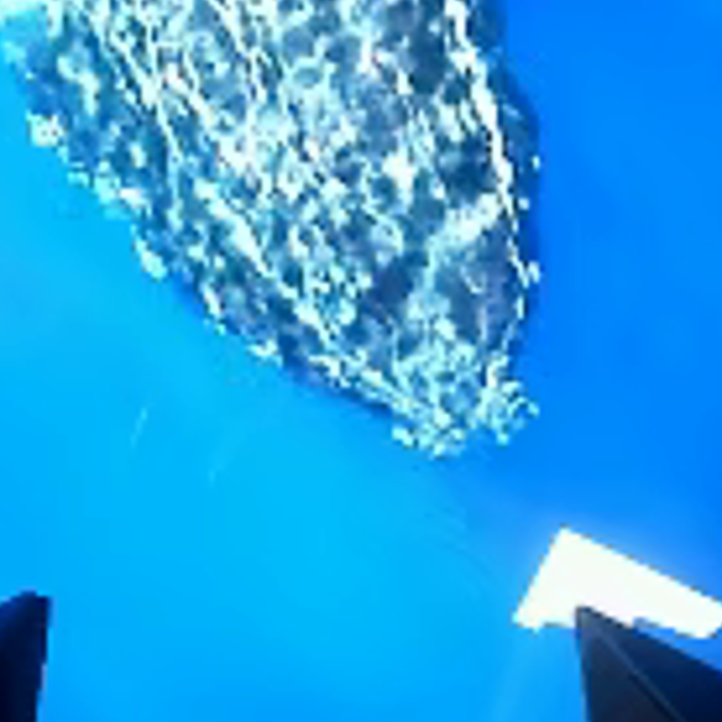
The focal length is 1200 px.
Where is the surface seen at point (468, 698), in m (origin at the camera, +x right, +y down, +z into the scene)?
(0.034, 0.108, 0.388)

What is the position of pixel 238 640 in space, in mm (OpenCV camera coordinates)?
(-38, 87, 370)

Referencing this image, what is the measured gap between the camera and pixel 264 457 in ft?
1.18

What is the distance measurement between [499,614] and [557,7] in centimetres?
18.3

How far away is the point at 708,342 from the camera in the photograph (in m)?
0.38

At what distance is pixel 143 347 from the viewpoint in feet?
1.13

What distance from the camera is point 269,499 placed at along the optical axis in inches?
14.24

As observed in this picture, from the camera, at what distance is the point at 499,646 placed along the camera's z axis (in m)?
0.39

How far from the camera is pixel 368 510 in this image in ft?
1.21

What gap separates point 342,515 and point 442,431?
3.9cm

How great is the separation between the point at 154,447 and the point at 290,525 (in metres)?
0.05

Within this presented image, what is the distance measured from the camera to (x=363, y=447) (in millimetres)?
363

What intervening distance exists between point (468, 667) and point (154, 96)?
0.660 feet

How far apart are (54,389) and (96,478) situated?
3.0 cm

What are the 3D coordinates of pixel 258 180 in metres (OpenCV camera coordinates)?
(-0.029, -0.051, 0.338)

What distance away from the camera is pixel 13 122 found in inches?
12.72

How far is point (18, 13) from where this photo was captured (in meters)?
0.30

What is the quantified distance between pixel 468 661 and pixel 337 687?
42 millimetres
